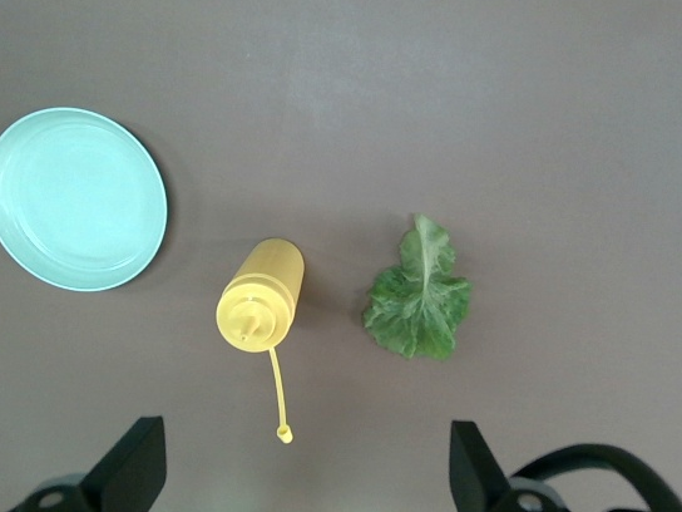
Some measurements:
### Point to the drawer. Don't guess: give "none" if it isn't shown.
none

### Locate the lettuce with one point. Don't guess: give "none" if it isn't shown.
(419, 296)

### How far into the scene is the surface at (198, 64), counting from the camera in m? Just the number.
0.507

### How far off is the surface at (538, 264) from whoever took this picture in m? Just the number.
0.551

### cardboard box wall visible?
No

